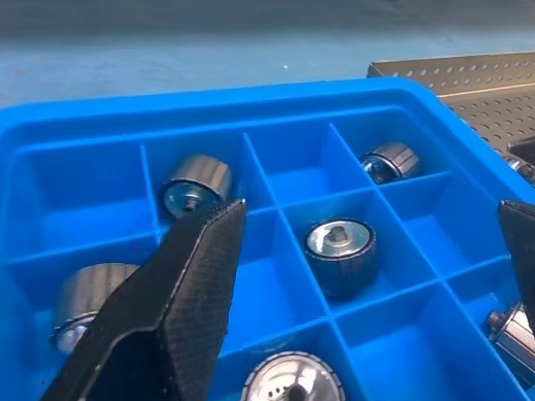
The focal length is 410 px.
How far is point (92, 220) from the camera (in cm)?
18.9
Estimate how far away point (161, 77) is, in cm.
30.5
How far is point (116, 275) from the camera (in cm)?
14.2
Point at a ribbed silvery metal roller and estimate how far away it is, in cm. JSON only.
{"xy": [294, 385], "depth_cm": 13.0}
